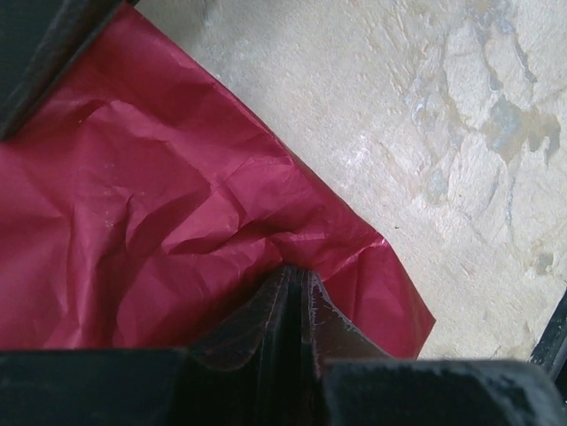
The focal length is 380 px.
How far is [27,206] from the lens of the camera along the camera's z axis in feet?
0.41

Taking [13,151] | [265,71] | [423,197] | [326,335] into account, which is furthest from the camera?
[423,197]

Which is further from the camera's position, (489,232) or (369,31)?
(489,232)

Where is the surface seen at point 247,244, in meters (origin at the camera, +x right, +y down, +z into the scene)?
(-0.013, 0.012, 0.143)

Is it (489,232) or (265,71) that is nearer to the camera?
(265,71)

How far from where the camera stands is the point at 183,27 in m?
0.14

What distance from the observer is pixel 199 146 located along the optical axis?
0.446 feet

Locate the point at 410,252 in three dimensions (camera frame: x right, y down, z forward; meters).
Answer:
(0.057, 0.018, 0.168)

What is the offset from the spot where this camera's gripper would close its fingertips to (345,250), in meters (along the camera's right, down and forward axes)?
(0.020, -0.010, 0.005)

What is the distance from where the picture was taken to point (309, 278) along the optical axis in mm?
127

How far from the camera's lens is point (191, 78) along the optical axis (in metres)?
0.13

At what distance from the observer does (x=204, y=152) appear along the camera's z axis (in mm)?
136

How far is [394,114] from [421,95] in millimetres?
15

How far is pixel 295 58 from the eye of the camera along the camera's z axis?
14.5cm

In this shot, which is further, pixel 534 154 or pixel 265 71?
pixel 534 154

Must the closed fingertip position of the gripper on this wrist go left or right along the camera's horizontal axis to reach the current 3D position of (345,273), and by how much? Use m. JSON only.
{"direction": "right", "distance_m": 0.020}

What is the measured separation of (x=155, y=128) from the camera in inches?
5.21

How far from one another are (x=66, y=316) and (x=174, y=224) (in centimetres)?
4.5

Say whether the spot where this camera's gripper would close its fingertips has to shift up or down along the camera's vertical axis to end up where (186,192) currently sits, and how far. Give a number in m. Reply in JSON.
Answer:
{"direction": "up", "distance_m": 0.032}

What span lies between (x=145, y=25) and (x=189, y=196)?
2.21 inches

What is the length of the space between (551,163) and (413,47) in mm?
96

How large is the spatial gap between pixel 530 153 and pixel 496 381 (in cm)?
18.6

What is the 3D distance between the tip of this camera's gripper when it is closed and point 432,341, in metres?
0.08

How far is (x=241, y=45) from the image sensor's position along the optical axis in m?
0.14

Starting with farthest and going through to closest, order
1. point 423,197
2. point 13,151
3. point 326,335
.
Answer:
point 423,197
point 13,151
point 326,335

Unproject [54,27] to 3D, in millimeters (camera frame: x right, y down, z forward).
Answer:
(-49, -39, 85)
